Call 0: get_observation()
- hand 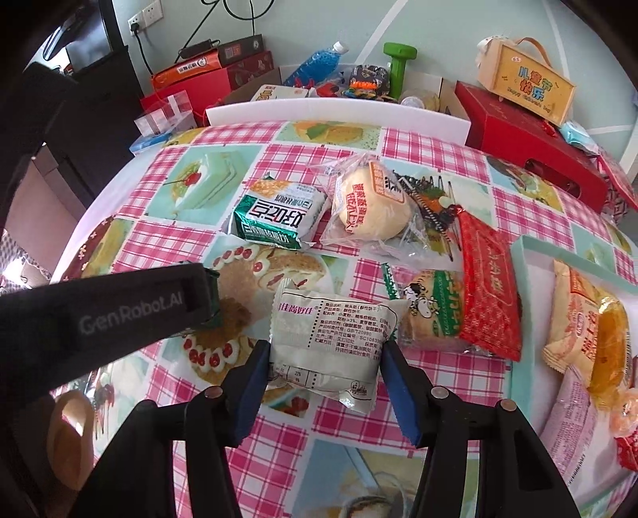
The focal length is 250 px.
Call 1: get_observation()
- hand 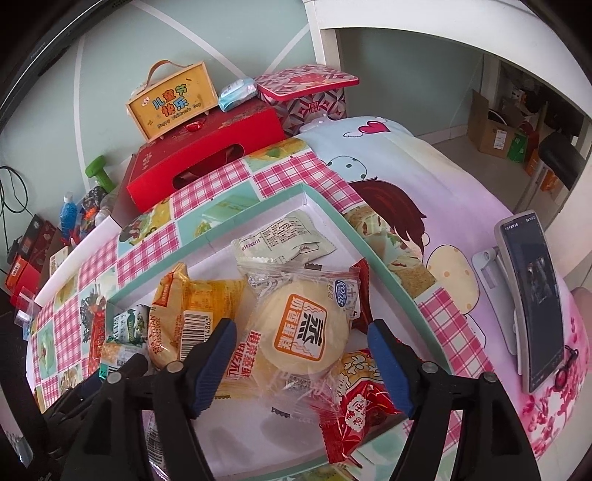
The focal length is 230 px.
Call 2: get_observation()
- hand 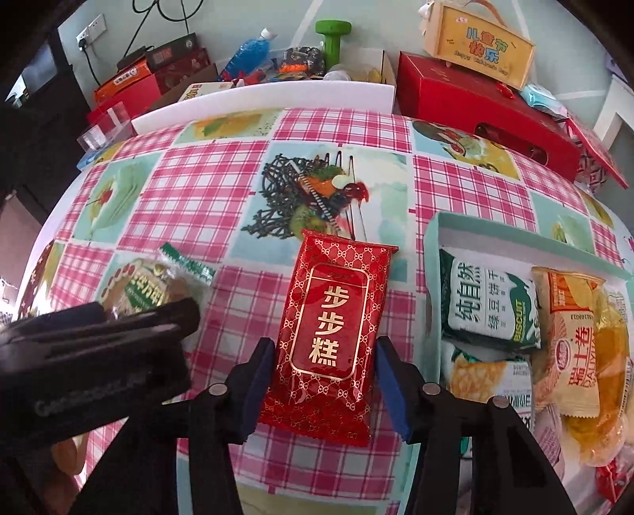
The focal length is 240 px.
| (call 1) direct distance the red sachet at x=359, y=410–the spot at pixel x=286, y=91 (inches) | 19 |
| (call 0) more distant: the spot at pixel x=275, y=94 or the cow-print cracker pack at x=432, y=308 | spot at pixel x=275, y=94 |
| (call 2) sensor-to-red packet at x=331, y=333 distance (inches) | 5 |
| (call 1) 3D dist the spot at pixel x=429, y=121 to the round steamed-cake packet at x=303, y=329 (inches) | 48 |
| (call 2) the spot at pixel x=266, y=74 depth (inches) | 13 |
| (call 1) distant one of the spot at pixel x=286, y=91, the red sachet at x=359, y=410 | spot at pixel x=286, y=91 |
